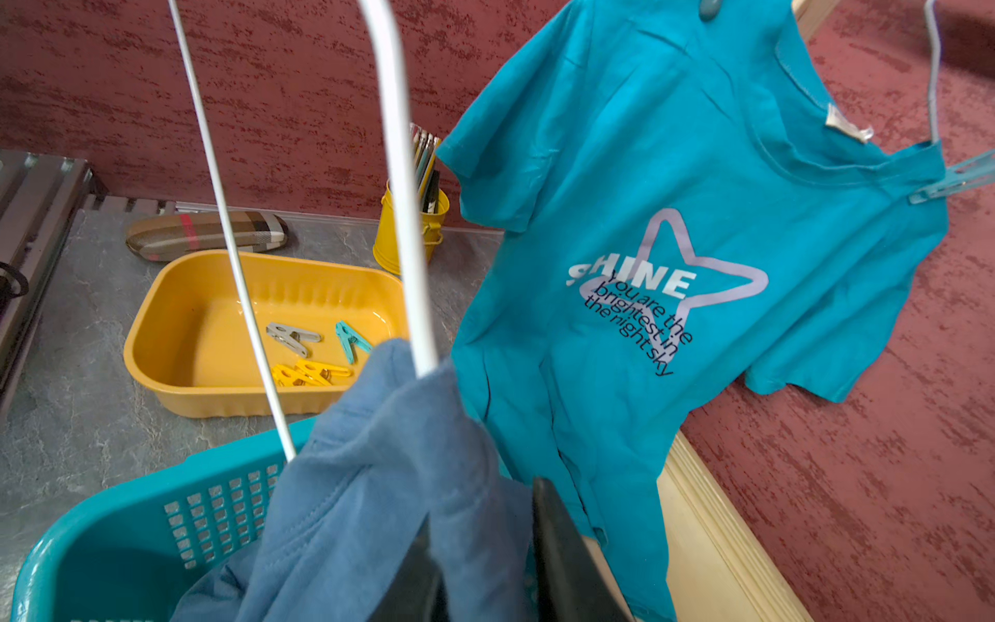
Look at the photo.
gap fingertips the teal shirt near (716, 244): 34.8 centimetres
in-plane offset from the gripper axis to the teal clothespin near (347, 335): left: 18.0 centimetres, down: 13.5 centimetres
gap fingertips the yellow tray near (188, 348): 40.0 centimetres
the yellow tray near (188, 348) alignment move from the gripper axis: left: 30.9 centimetres, down: 10.7 centimetres
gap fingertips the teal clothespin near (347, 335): 37.8 centimetres
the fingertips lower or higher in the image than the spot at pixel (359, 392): lower
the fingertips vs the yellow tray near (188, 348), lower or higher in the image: lower
